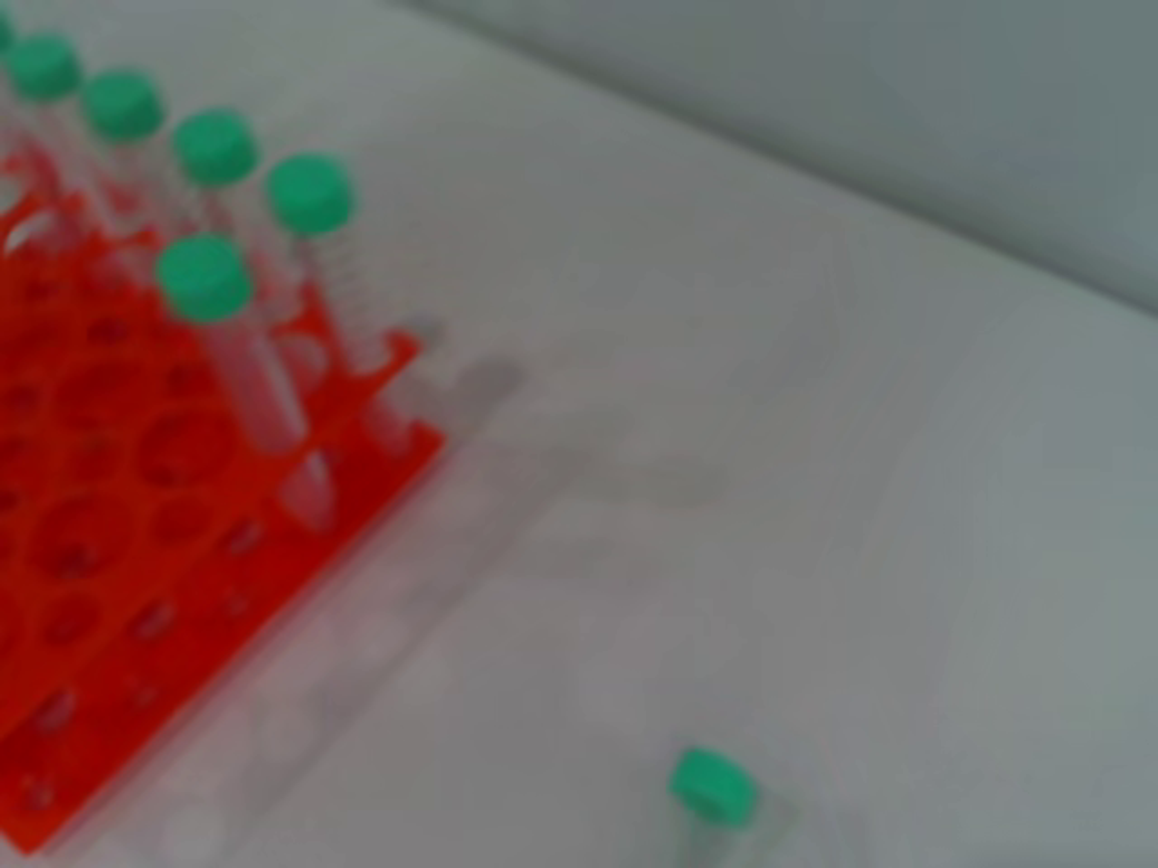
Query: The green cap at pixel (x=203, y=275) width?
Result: 2.0cm
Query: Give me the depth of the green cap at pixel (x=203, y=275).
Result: 25.9cm
